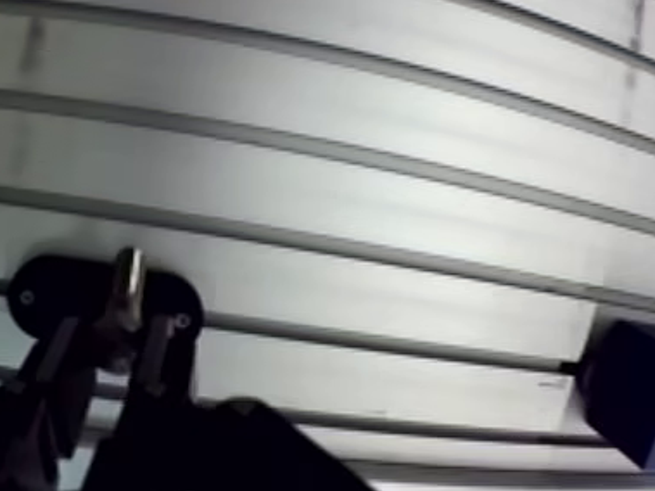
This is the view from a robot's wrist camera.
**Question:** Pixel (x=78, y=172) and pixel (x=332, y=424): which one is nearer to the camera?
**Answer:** Pixel (x=78, y=172).

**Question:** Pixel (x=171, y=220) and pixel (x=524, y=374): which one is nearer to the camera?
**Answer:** Pixel (x=171, y=220).

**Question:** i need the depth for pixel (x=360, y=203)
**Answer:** 354mm.

